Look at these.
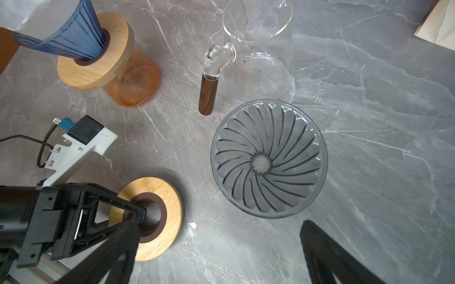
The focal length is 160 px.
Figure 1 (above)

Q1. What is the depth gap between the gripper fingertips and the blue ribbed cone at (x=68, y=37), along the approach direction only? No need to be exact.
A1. About 14 cm.

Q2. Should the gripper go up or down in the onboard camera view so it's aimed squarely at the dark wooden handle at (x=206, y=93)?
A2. Up.

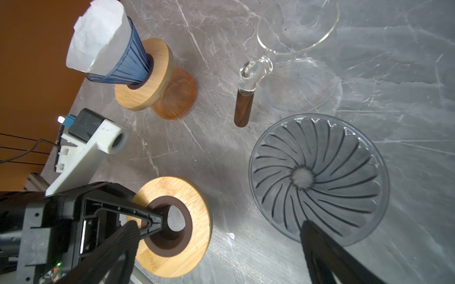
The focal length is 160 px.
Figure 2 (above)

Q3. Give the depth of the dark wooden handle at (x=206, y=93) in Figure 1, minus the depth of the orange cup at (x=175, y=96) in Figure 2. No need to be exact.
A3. -15 cm.

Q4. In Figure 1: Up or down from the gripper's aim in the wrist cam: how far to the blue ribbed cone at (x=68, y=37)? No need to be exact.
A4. Up: 10 cm.

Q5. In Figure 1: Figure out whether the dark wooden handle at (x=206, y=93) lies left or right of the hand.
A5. Left.

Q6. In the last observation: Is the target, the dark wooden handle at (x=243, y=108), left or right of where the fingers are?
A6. Right.

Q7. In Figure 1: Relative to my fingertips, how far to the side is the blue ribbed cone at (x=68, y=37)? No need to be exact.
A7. Left: 17 cm.

